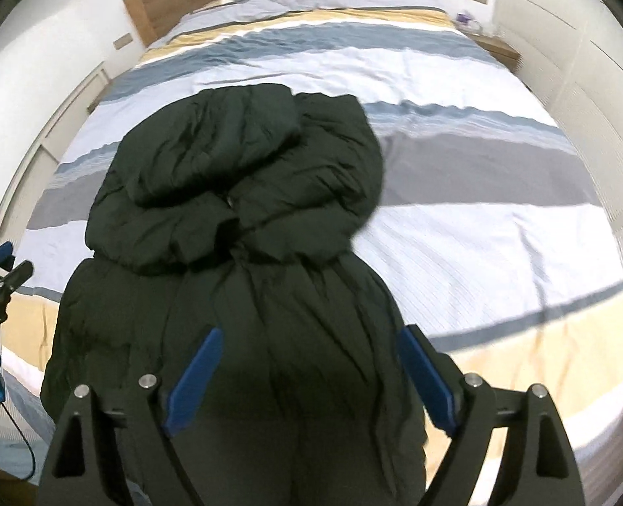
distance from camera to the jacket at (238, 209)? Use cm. 28.2 centimeters
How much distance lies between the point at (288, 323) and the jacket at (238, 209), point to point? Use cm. 13.7 centimeters
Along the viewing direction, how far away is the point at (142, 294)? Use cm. 26.9 centimeters
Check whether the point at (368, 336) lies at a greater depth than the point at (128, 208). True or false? False
